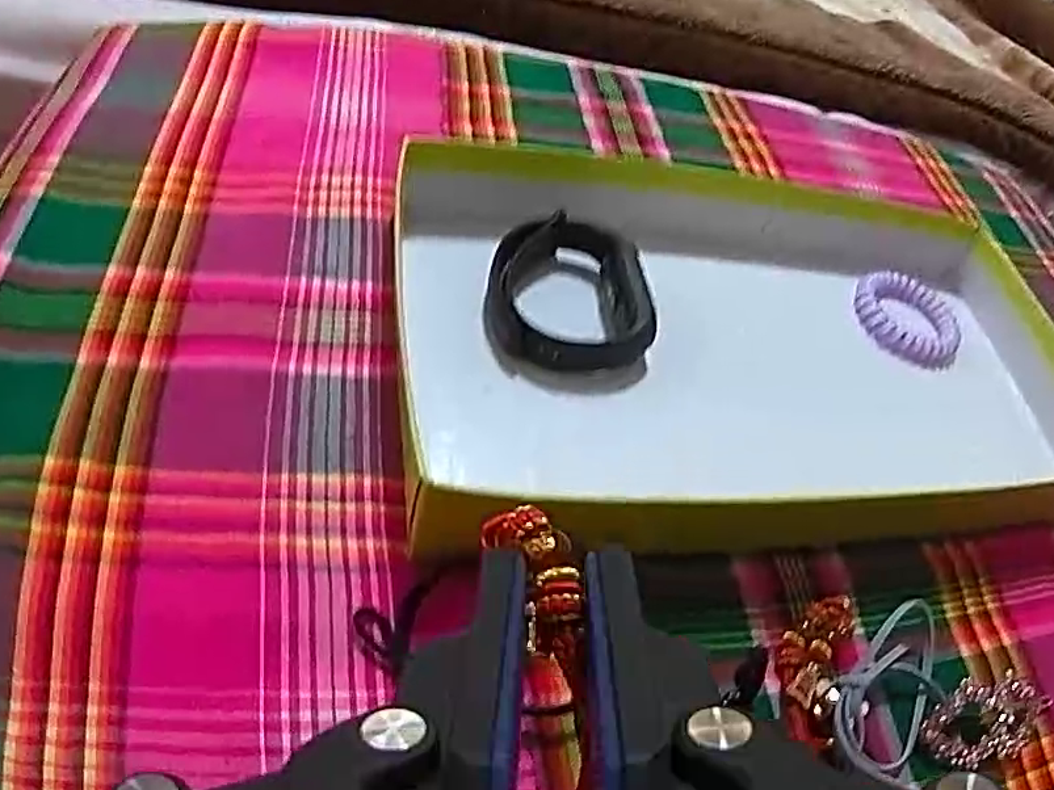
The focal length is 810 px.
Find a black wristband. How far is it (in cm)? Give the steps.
Location: (625, 297)
Edges: (488, 280), (654, 308)
Span in pixels = √((654 − 488)² + (308 − 280)²) = 168 px
Actual span ≈ 5.5 cm
Depth = focal length × actual span ÷ span in pixels = 810 × 5.5 ÷ 168 = 26.5 cm
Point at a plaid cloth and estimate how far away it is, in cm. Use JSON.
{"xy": [106, 528], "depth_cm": 18.4}
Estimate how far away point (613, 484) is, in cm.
23.7
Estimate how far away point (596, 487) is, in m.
0.234
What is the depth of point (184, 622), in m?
0.174
